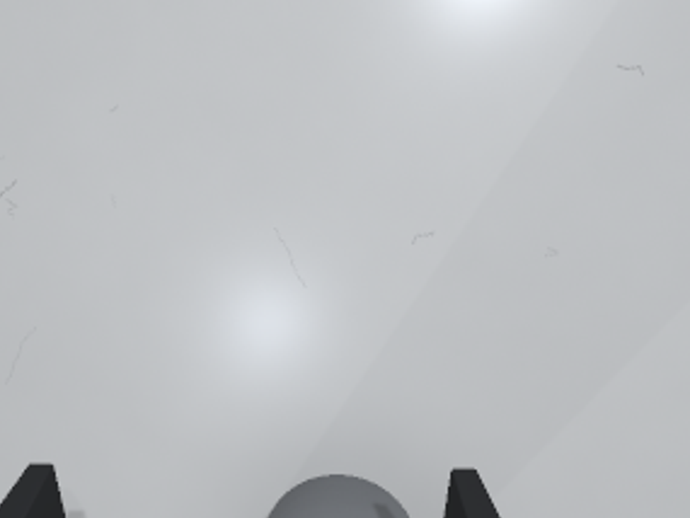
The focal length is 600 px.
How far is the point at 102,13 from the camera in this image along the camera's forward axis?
7.57 inches

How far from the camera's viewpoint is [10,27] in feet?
0.63

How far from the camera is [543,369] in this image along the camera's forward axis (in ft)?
0.65

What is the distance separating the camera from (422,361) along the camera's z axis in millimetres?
199

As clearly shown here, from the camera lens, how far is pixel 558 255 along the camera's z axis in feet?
0.65

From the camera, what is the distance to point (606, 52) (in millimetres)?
194

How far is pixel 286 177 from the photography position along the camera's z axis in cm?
19.5

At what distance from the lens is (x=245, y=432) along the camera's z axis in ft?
0.66

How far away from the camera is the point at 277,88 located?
7.63 inches
